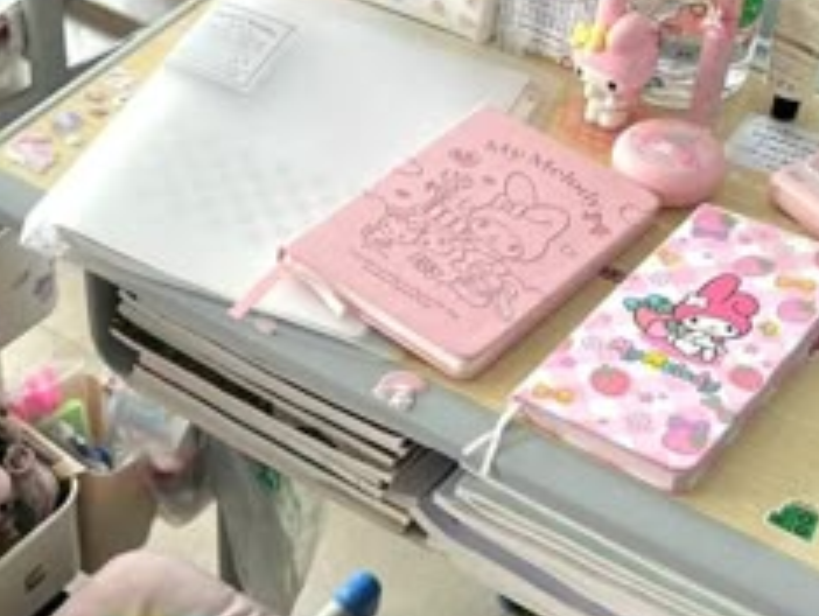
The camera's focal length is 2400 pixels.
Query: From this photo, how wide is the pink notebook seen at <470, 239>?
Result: Maybe 0.4 feet.
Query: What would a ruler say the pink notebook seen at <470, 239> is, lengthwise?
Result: Around 0.6 feet long.
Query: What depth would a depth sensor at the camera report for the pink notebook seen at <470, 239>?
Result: 4.4 feet or so.
